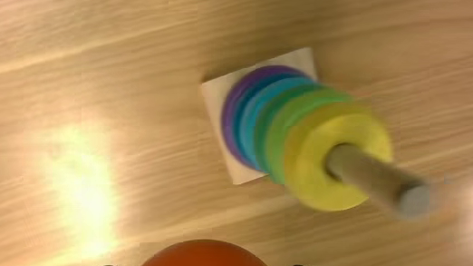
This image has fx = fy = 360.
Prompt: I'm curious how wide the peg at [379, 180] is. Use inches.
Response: 0.6 inches.

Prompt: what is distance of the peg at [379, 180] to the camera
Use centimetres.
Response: 12.4 centimetres.

